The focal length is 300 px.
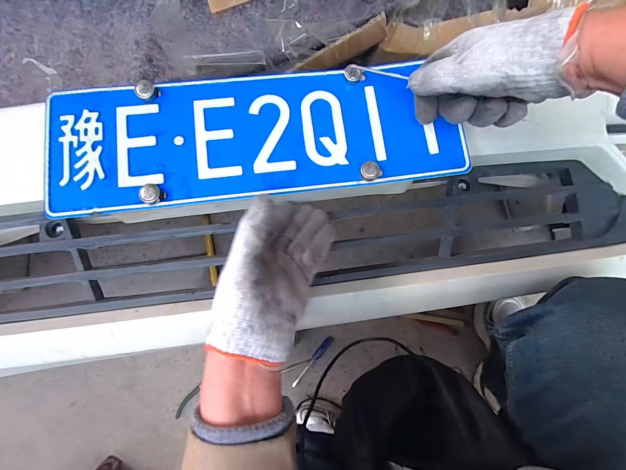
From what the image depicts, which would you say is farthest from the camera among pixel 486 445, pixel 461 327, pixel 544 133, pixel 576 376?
pixel 461 327

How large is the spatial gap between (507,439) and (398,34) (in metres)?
0.564

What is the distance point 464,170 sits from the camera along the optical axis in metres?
0.322

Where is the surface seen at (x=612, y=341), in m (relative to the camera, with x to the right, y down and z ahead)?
(0.241, 0.086, 0.241)

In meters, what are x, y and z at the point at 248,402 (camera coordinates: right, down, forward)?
(-0.048, 0.126, 0.226)

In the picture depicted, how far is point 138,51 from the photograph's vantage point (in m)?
0.605

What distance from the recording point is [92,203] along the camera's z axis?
299mm

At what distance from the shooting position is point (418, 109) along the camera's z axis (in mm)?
310

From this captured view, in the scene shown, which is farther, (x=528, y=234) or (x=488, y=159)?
(x=528, y=234)

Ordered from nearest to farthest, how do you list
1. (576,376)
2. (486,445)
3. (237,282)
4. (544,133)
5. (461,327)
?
(237,282), (576,376), (486,445), (544,133), (461,327)

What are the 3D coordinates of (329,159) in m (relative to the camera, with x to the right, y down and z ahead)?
(0.017, -0.080, 0.319)

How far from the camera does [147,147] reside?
31.2 centimetres

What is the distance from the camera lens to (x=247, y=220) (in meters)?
0.246

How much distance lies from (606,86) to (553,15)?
60mm

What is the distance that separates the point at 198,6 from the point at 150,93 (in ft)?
1.633

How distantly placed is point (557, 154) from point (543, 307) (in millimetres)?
213

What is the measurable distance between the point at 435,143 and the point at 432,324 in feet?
1.521

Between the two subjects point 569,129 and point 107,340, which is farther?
point 569,129

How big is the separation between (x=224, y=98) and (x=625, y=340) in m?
0.424

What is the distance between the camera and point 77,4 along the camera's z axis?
673 millimetres

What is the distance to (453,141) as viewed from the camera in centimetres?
32.4

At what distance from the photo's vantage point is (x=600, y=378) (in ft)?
0.809

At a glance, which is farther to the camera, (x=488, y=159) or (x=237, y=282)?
(x=488, y=159)
